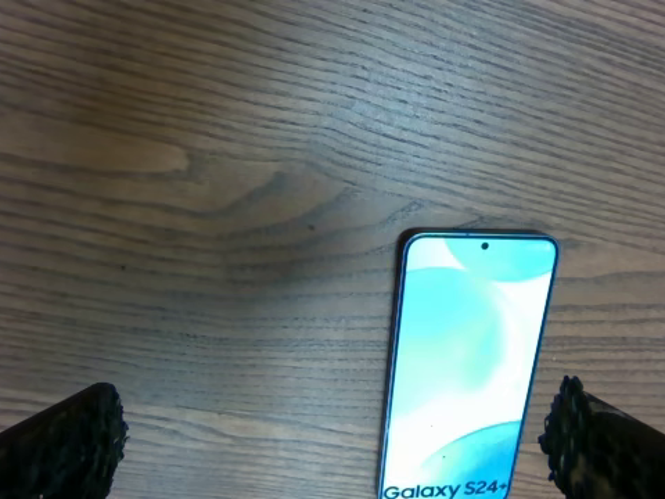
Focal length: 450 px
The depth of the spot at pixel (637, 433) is 7.1 cm.
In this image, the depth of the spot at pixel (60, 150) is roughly 17.9 cm.
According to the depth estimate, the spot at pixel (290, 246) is 20.1 cm from the camera.
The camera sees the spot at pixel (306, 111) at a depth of 18.5 cm.
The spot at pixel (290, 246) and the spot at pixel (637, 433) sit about 15.0 cm from each other.
